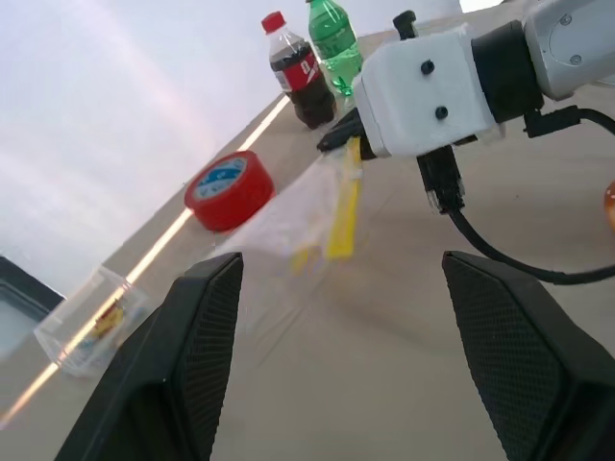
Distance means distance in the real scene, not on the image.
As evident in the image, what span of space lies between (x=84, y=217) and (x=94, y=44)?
0.34 meters

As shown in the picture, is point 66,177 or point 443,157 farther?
point 66,177

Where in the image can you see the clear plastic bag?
(303,210)

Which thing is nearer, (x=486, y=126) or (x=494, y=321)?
(x=494, y=321)

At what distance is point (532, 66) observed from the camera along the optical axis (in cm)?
17.4

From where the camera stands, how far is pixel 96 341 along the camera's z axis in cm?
43.6

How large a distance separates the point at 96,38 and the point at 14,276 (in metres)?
0.48

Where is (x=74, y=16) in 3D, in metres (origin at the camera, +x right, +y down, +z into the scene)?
(-0.417, -0.390, 0.671)

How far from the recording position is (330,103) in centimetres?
58.2

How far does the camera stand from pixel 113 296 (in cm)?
47.3

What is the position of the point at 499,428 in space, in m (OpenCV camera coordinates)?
(0.039, 0.040, 0.077)

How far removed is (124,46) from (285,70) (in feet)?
1.33

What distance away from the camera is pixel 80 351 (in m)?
0.44

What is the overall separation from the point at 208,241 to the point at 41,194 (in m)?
0.43

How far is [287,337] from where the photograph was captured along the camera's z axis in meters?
0.32

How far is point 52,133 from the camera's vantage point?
70.2 centimetres

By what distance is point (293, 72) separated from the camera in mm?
531

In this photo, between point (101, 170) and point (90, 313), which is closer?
point (90, 313)
